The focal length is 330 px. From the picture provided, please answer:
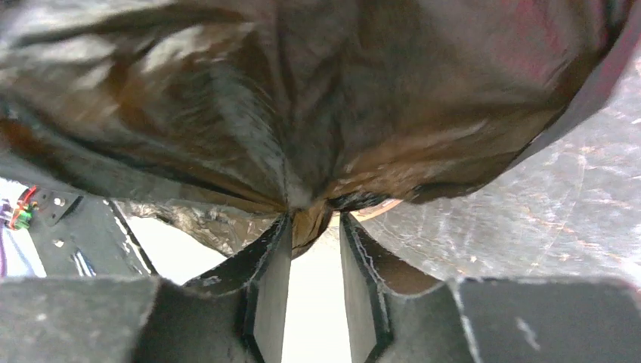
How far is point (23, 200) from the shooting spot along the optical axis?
0.44 m

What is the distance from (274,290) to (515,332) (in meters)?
0.07

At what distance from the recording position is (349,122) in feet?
0.33

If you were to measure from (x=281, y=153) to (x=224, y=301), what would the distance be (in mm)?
69

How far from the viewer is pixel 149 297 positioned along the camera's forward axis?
0.03 metres

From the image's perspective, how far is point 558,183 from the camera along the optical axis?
0.24 metres

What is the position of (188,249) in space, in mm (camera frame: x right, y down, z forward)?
(-134, 68, 334)

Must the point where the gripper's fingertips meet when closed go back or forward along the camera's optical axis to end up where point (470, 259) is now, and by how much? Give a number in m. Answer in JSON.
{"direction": "forward", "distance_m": 0.093}

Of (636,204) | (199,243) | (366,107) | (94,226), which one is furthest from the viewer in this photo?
(94,226)

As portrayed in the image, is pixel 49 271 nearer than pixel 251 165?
No

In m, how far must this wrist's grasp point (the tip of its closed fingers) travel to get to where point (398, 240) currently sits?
0.14

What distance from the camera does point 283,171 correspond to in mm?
113

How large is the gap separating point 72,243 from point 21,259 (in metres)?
0.10

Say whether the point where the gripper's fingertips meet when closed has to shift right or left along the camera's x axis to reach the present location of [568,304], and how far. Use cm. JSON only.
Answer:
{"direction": "right", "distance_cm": 2.6}

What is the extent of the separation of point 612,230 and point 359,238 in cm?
21.4

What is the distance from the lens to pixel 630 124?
23.0cm

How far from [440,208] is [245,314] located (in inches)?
9.07

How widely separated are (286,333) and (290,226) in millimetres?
179

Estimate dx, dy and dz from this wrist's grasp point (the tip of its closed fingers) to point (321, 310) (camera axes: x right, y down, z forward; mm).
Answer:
(4, 89, 121)

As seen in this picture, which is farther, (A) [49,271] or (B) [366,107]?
(A) [49,271]

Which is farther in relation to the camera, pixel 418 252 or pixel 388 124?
pixel 418 252

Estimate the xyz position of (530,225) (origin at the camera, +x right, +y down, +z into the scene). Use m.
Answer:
(0.153, 0.031, 0.235)

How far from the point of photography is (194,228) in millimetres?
337

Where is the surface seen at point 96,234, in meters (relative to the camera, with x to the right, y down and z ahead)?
(-0.264, 0.061, 0.384)

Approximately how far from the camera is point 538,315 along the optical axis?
0.03 m

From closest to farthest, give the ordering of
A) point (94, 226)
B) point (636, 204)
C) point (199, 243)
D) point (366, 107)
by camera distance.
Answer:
point (366, 107)
point (636, 204)
point (199, 243)
point (94, 226)

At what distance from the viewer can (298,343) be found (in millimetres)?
269
